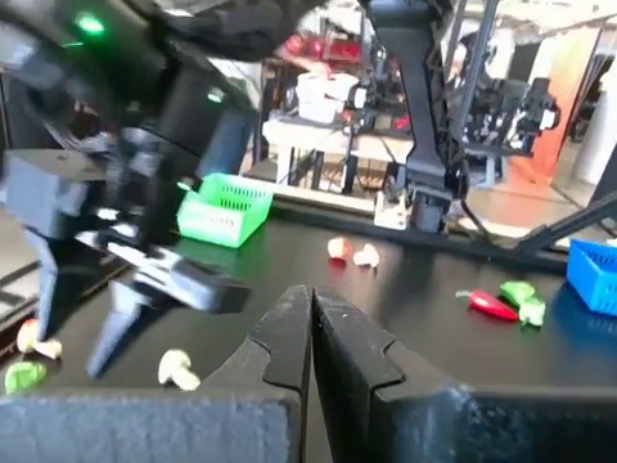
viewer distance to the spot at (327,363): 8 centimetres
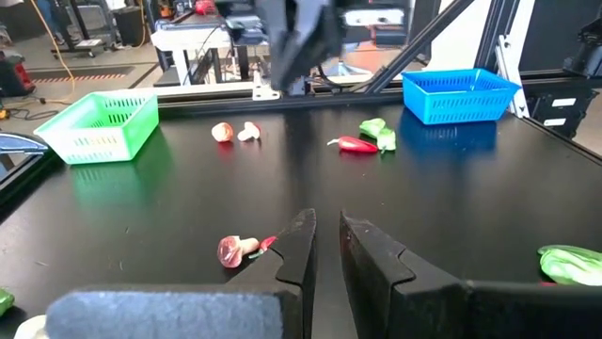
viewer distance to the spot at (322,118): 52 centimetres
